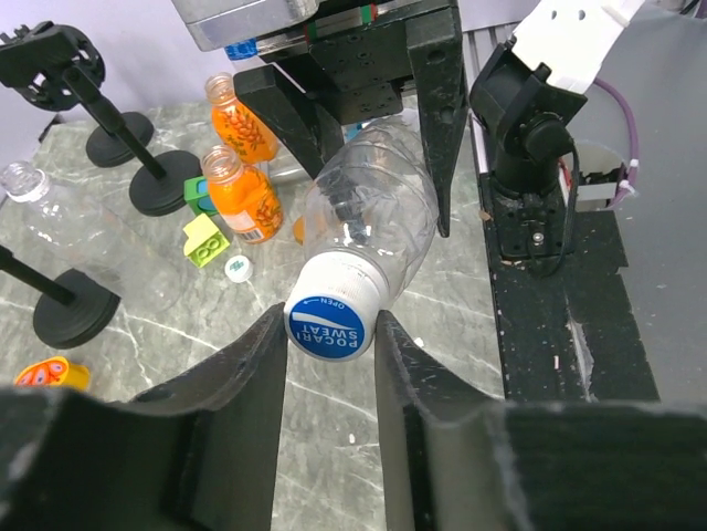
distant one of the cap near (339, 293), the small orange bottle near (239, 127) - The small orange bottle
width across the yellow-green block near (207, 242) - 0.047 m
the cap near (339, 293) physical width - 0.027 m
